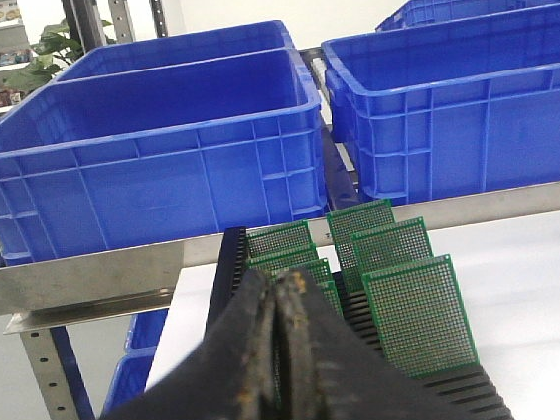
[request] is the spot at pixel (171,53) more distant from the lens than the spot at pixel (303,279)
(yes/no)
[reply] yes
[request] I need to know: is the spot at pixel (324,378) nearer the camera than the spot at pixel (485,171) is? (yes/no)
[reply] yes
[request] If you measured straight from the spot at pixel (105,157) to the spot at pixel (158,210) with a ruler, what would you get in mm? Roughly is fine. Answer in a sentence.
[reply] The segment joining the spot at pixel (105,157) and the spot at pixel (158,210) has a length of 87 millimetres.
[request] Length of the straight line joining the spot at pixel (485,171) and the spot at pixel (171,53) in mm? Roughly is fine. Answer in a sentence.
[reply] As the crow flies, the spot at pixel (485,171) to the spot at pixel (171,53) is 757 millimetres.
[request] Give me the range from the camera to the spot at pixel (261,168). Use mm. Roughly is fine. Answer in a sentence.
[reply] The depth at the spot at pixel (261,168) is 564 millimetres.
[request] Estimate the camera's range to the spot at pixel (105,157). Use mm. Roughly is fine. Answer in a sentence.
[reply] The spot at pixel (105,157) sits 541 millimetres from the camera.
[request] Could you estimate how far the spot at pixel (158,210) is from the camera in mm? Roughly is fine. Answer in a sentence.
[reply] The range from the camera to the spot at pixel (158,210) is 584 millimetres.
